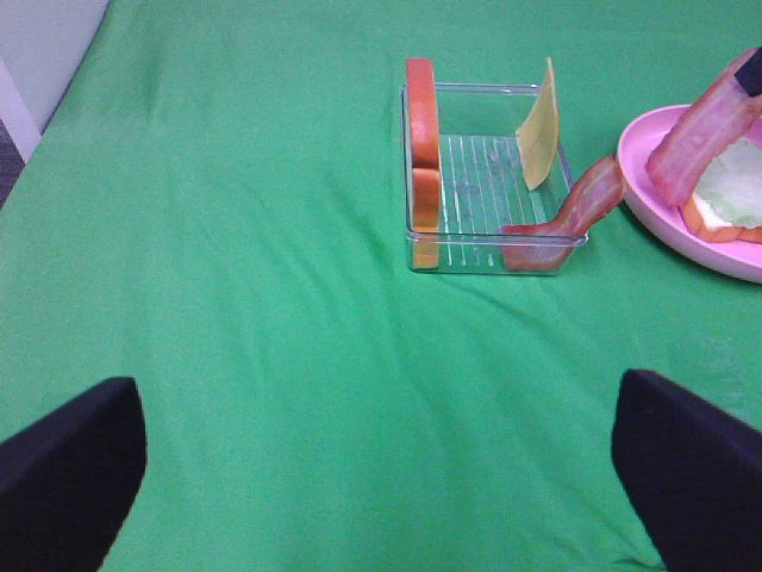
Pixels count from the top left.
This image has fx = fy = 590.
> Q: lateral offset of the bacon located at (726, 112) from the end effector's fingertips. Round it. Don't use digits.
Twenty-six centimetres to the right.
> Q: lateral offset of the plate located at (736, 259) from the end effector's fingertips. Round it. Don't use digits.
Twenty-seven centimetres to the right.
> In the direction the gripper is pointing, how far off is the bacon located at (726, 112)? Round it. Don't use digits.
Thirty-four centimetres.
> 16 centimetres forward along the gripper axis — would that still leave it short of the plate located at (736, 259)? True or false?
True.
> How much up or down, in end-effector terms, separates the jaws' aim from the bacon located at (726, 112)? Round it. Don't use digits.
Two centimetres up.
